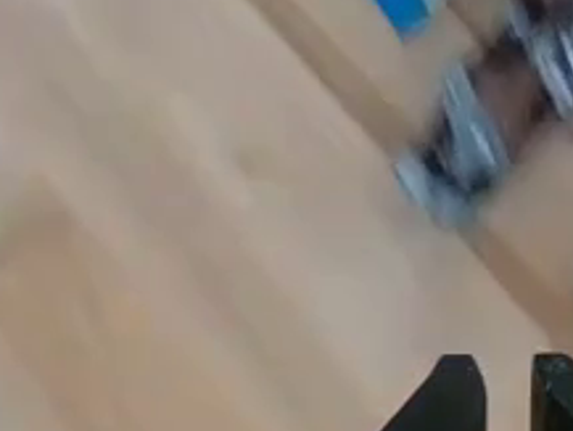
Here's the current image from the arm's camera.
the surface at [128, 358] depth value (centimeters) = 28.6
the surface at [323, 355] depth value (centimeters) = 26.5
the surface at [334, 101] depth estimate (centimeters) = 26.5
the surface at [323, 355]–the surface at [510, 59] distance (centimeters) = 10.5
